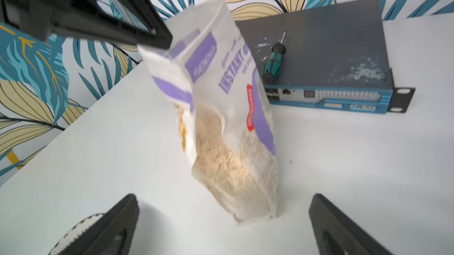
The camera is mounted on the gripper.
Input: Gripper needs to go left or right to reach the green-handled screwdriver?
Output: right
Input: Could you estimate how far the green-handled screwdriver is from the camera? (Unit: m)
Output: about 0.30 m
